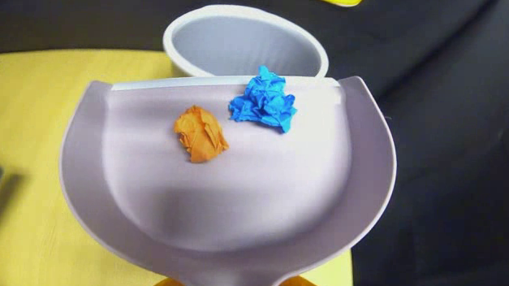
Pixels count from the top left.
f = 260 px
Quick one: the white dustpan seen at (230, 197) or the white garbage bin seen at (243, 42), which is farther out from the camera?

The white garbage bin

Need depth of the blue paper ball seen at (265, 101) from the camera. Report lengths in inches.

Approx. 6.9 in

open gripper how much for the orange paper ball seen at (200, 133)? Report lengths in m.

Approx. 0.030 m

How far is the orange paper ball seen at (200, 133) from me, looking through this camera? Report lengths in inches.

Approx. 7.0 in

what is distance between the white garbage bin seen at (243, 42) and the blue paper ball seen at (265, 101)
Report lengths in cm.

Approx. 30.9 cm

